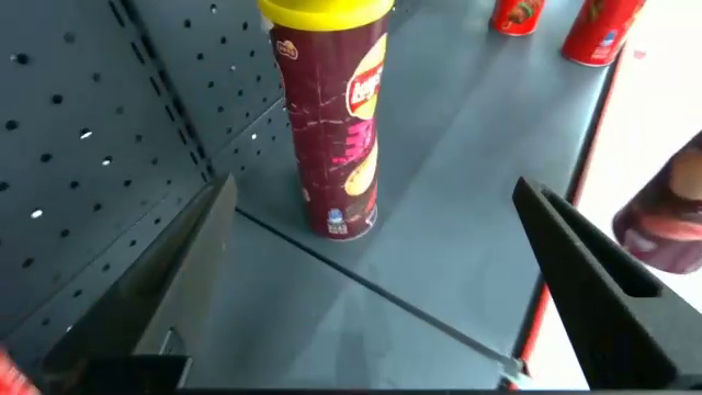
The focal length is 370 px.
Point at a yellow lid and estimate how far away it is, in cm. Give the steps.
Location: (315, 15)
Endpoints: (264, 15), (383, 15)
Size in the image = 383 − 264 = 119 px
Physical size ≈ 6.1 cm
Distance = focal length × physical size / size in the image = 370 × 6.1 / 119 = 19.0 cm
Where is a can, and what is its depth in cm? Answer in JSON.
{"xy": [512, 22], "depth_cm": 52.3}
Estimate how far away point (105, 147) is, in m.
0.249
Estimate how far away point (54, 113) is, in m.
0.214
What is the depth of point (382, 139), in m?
0.411
